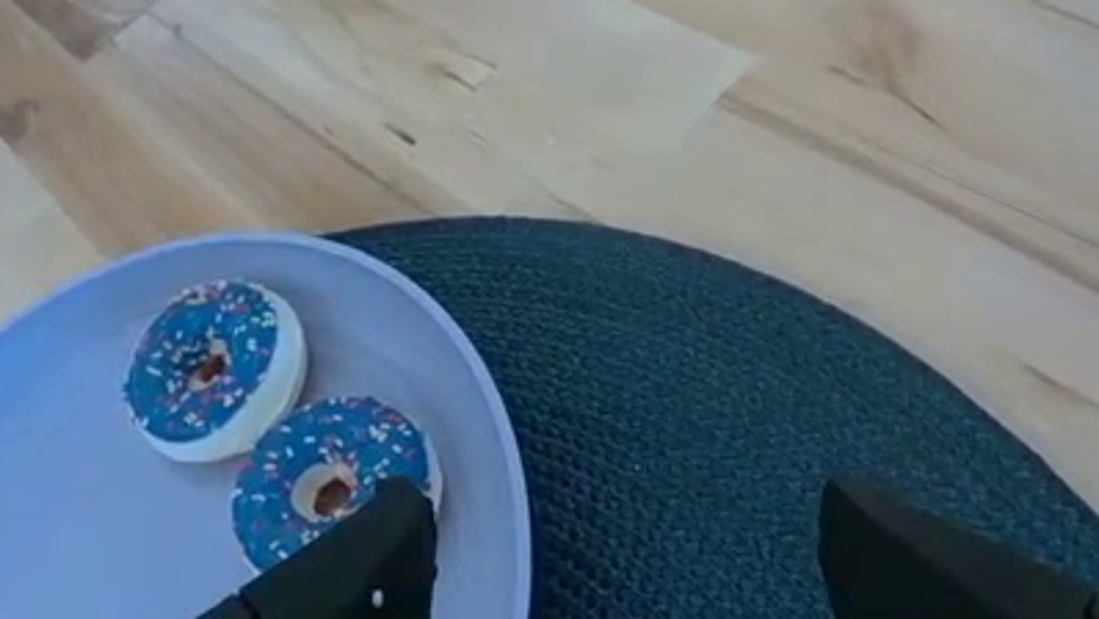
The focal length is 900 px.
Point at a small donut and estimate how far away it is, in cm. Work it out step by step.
Location: (219, 368)
Opposite edges: (147, 440), (285, 301)
Apparent span = √((285 − 147)² + (440 − 301)²) = 196 px
Physical span ≈ 4.8 cm
Distance from the camera = focal length × physical span / apparent span = 900 × 4.8 / 196 = 22.0 cm
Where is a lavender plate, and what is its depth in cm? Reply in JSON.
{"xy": [23, 545], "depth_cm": 23.5}
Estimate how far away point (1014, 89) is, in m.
0.229
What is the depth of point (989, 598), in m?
0.074
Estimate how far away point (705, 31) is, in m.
0.269
